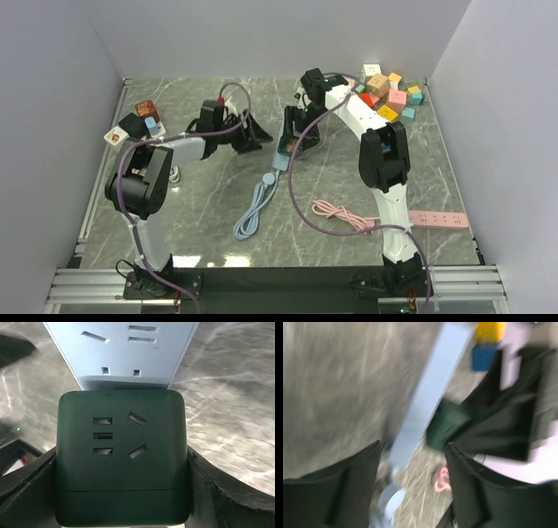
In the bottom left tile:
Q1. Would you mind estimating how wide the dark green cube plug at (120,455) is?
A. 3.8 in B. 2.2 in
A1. B

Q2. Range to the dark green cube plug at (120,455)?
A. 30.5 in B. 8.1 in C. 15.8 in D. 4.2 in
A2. D

